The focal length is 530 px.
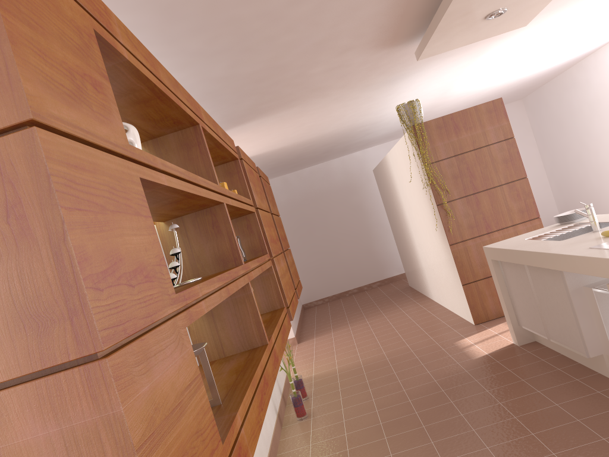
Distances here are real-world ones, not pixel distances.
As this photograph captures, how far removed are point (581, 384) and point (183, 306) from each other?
109 inches

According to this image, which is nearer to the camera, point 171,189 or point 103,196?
point 103,196

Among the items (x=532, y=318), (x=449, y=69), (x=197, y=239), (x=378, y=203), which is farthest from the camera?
(x=378, y=203)

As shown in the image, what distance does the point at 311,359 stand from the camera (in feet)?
18.8

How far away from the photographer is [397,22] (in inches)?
142

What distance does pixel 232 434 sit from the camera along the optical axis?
1.23 meters

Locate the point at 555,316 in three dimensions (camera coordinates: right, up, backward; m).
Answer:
(1.56, -0.55, -3.28)

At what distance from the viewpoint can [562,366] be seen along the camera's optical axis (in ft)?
11.2

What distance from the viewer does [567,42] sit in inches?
235

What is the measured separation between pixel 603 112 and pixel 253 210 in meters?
6.34

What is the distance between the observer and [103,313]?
768mm

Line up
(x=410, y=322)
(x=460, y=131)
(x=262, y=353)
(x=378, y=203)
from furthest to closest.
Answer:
(x=378, y=203) > (x=410, y=322) > (x=460, y=131) > (x=262, y=353)

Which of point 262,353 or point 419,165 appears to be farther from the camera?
point 419,165

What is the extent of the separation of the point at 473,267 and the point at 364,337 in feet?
5.17

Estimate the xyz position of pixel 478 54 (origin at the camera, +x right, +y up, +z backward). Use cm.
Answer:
(172, 172, -521)

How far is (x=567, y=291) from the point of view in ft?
9.91

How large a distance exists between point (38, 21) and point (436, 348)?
4.36 m

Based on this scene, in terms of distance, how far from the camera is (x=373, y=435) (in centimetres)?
326

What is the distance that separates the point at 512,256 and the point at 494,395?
927mm

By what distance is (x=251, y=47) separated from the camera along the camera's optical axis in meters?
3.22

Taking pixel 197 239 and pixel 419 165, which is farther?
pixel 419 165

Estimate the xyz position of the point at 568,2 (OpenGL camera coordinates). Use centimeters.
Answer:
(219, 188, -438)

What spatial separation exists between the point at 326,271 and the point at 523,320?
19.7ft
